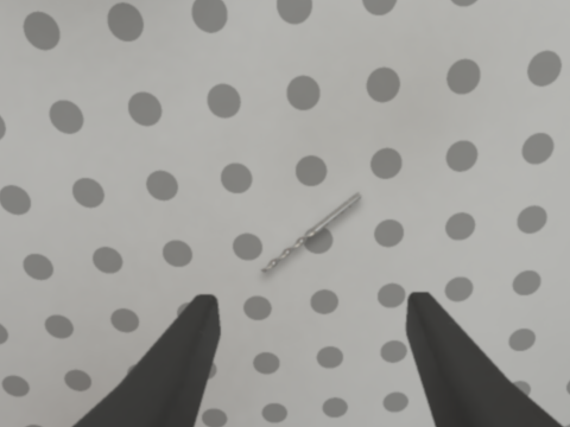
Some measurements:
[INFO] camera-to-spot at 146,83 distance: 22cm
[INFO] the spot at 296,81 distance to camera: 21cm
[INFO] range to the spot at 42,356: 27cm
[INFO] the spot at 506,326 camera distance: 25cm
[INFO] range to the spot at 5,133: 23cm
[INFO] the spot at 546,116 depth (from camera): 21cm
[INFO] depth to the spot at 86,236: 24cm
